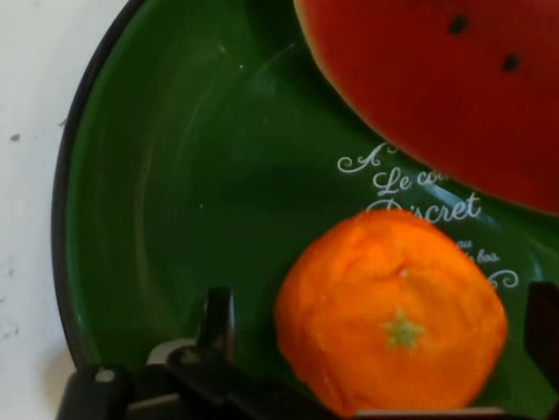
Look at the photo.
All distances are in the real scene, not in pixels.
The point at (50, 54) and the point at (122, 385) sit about 0.153m from each other.
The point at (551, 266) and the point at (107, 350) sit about 0.145m from each other.
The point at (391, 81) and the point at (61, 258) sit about 0.111m from each other.
